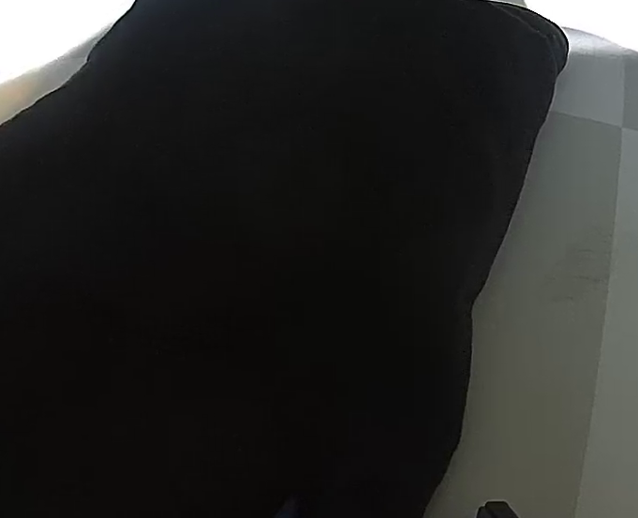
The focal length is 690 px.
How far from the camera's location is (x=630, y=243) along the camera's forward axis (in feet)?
0.755

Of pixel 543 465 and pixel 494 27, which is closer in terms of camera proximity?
pixel 543 465

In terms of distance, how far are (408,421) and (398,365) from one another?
0.016m

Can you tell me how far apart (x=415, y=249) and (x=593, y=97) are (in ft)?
0.482

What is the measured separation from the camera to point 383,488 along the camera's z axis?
151 mm

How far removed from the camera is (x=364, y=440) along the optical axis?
162 mm

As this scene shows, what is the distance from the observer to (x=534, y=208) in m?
0.244

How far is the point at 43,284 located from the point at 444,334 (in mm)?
121

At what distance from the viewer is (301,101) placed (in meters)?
0.245

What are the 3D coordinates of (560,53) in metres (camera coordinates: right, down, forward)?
(0.104, -0.093, 0.287)

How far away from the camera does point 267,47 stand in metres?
0.266

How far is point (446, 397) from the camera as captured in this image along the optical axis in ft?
0.592

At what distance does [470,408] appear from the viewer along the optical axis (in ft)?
0.623

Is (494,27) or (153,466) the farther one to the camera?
(494,27)

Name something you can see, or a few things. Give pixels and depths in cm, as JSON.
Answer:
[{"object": "garment", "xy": [211, 265], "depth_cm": 20.5}]

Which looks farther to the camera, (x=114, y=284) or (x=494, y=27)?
(x=494, y=27)

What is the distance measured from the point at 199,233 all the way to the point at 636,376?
0.139 metres

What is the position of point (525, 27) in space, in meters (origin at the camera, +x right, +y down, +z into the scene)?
(0.087, -0.102, 0.283)
